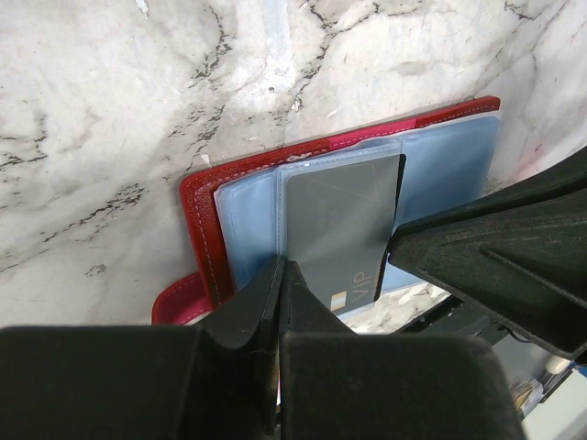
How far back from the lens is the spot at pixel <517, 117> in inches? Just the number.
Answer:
7.8
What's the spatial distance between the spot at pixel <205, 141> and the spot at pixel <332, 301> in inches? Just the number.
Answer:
3.9
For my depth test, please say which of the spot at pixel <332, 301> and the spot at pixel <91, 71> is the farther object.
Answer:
spot at pixel <332, 301>
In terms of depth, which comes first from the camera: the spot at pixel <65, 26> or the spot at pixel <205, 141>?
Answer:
spot at pixel <65, 26>
